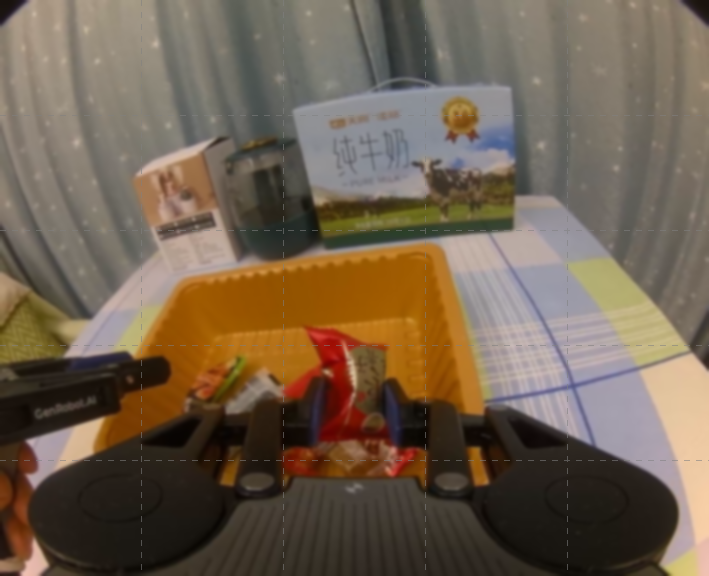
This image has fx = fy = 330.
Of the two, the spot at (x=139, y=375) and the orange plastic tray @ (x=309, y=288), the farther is the orange plastic tray @ (x=309, y=288).
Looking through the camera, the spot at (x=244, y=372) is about 29.5 cm away.
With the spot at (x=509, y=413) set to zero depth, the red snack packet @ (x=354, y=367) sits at 5.2 cm.
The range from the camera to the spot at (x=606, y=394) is 20.6 cm.
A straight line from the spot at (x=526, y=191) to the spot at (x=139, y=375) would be 65.9 cm long.
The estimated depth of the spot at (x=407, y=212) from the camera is 42.1 cm.
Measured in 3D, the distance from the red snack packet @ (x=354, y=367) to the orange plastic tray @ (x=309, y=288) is 18.1 cm.
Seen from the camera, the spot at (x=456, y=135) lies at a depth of 35.2 cm.
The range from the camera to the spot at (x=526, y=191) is 55.2 cm.
